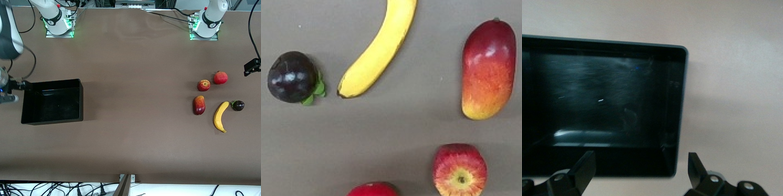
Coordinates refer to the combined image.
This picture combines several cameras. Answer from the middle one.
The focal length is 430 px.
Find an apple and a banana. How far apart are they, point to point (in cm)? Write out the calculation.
Apple: pixel (461, 171), depth ≈ 51.1 cm
Banana: pixel (385, 23), depth ≈ 51.3 cm
Difference in the image plane ≈ 19.8 cm
Depth difference = 51.3 − 51.1 = 0.2 cm
Straight-line distance = √(difference in the image plane² + depth difference²) = √(19.8² + 0.2²) = 19.8 cm
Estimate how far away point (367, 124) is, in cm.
56.5
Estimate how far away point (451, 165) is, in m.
0.510
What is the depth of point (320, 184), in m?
0.579
